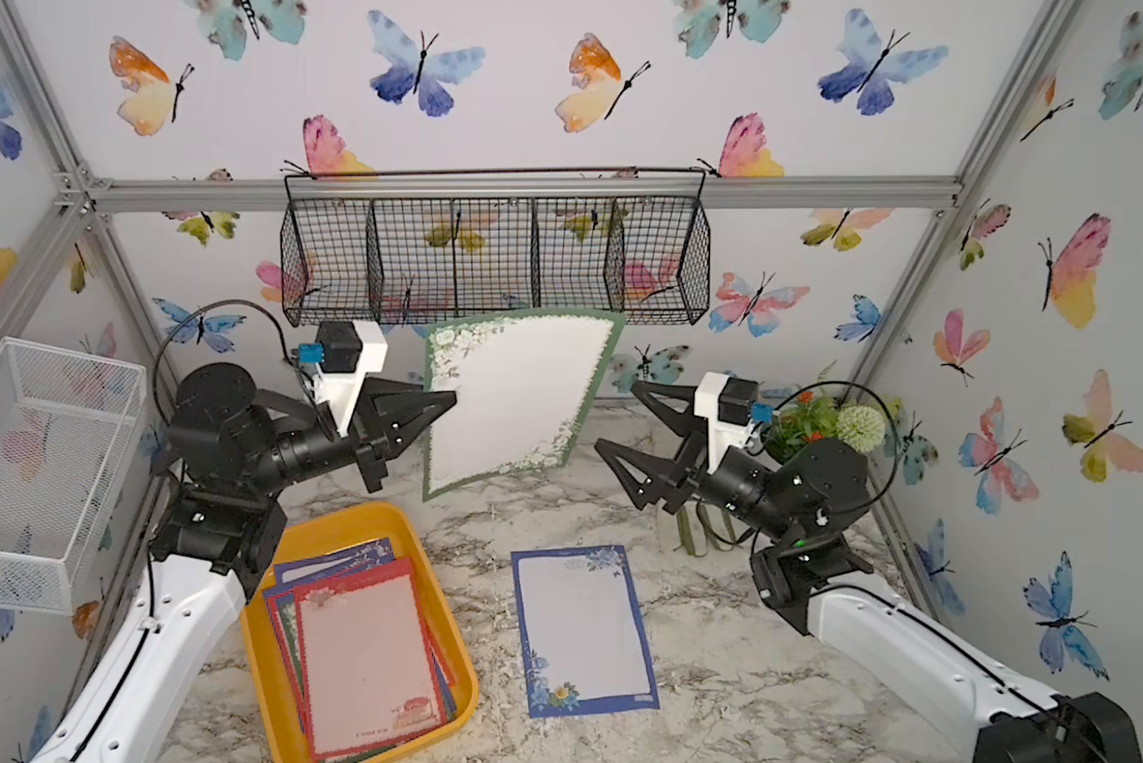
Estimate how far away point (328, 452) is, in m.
0.578
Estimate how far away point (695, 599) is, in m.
0.995
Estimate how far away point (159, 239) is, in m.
1.022
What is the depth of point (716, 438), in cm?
62.8
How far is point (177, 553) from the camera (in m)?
0.518
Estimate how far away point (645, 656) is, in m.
0.935
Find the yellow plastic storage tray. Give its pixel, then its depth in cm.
(368, 524), 99.9 cm
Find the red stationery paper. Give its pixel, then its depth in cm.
(358, 631), 130.1 cm
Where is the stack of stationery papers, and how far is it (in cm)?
(354, 633), 129.5 cm
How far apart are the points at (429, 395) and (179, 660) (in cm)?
28.3
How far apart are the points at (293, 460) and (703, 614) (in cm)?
65.1
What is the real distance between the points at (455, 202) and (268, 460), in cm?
53.4
